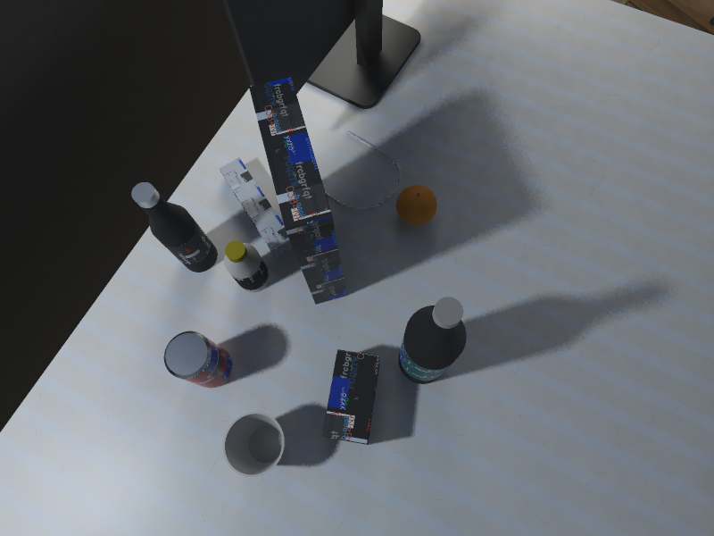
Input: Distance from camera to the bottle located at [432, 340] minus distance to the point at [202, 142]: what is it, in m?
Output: Approx. -0.830 m.
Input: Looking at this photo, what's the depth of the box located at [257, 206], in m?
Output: Approx. 0.859 m.
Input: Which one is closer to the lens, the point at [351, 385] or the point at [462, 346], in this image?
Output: The point at [462, 346].
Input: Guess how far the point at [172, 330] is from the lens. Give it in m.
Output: Approx. 0.825 m.
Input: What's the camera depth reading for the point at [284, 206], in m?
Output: Approx. 0.557 m.
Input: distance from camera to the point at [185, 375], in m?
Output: Approx. 0.678 m.
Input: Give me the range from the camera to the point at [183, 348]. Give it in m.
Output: Approx. 0.690 m.
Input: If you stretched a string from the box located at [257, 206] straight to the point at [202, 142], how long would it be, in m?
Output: Approx. 0.656 m.
